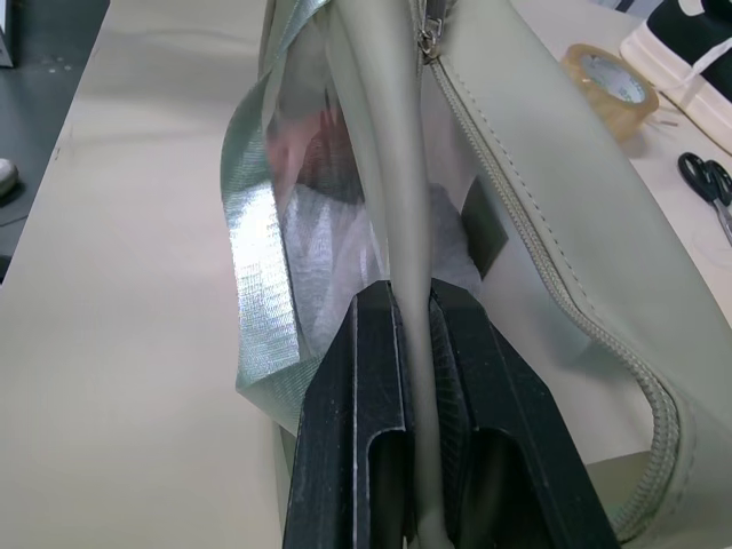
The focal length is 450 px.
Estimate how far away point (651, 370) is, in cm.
7.5
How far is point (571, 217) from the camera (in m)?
0.090
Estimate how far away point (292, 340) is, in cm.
13.0
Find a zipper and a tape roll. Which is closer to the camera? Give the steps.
Zipper: at (636, 511), depth ≈ 6.6 cm
Tape roll: at (621, 96), depth ≈ 39.1 cm
Compare the depths: 6.6 < 39.1
Closer to the camera: zipper
